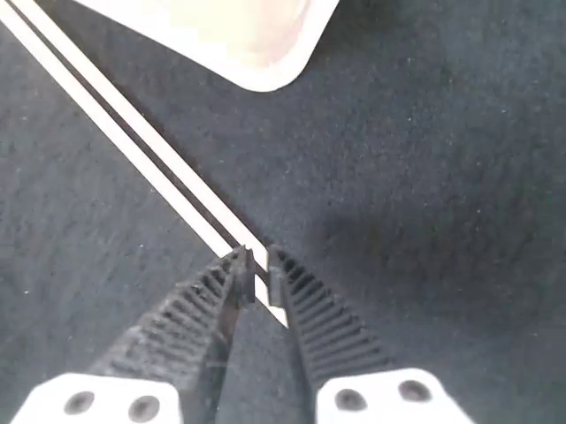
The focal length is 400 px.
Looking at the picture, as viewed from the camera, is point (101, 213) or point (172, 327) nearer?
point (172, 327)

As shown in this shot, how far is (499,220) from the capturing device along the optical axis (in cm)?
15.5

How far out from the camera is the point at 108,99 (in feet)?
0.527

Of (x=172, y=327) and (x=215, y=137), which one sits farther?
(x=215, y=137)

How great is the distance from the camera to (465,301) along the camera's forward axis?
0.520 feet

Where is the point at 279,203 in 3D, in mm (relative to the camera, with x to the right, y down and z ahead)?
(0, -1, 159)

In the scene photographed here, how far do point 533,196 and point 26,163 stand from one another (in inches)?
7.85

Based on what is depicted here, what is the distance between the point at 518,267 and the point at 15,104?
209 millimetres

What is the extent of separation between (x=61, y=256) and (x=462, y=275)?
161mm

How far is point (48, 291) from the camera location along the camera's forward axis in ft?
0.541

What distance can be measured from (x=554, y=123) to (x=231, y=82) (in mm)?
124

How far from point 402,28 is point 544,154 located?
0.071 m

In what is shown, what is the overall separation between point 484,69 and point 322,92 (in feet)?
0.201

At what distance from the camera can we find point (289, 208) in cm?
15.9

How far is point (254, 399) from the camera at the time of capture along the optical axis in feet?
0.531

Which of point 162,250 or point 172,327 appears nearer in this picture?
point 172,327

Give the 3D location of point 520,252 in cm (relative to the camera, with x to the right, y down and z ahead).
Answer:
(9.4, 1.8, 15.7)

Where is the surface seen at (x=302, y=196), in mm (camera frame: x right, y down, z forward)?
(10, -4, 159)

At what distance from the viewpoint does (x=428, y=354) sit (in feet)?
0.523

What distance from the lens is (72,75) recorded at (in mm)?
161

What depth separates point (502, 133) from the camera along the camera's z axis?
0.153 m
